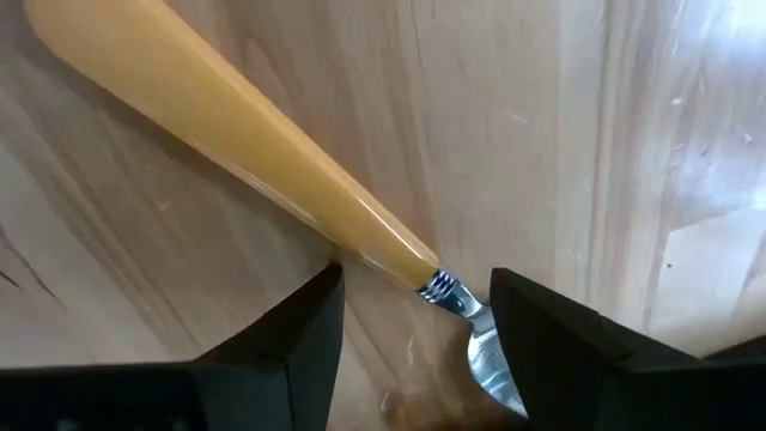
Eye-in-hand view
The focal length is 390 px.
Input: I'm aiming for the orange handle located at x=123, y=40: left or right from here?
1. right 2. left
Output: 2
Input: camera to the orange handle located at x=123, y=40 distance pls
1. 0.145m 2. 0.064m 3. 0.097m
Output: 2
